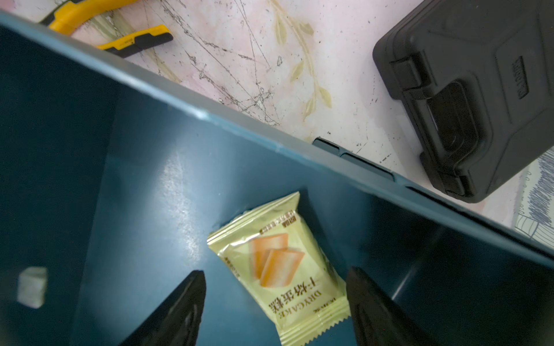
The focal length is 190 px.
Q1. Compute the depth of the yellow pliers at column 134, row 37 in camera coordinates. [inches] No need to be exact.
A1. 7

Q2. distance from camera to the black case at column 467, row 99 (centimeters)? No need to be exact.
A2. 21

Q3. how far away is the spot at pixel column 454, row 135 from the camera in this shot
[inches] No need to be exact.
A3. 10

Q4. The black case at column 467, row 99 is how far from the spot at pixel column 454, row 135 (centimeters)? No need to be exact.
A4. 6

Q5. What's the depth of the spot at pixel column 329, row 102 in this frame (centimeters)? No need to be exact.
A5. 25

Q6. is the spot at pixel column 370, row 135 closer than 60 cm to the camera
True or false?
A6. True.

